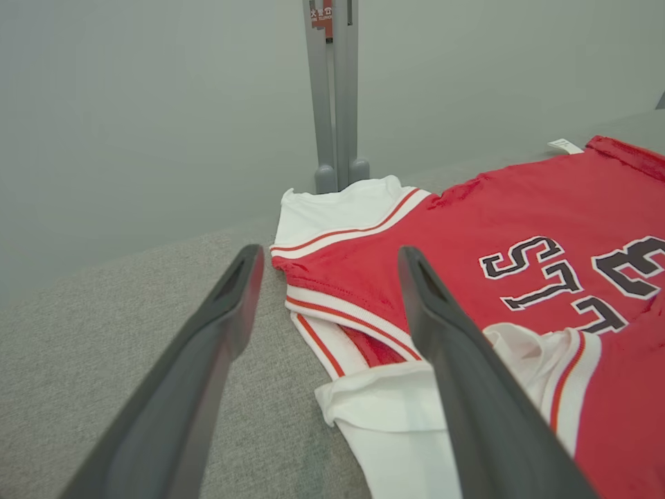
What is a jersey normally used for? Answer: Wearing, often for sports
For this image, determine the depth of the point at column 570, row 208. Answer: Approx. 0.296 m.
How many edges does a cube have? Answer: Twelve edges
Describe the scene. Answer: A red and white jersey-style garment with black lettering outlined in white lies on a grey textured surface. Two dark gripper fingers reach in from the bottom of the view. Behind is a plain pale grey-green wall, with a grey two-pronged upright object in front of it.
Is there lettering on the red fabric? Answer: Yes, there is.
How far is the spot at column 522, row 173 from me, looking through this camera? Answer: Approx. 0.342 m.
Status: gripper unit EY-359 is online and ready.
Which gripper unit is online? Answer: Gripper unit EY-359 is online.
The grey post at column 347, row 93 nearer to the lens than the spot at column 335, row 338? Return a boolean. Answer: False
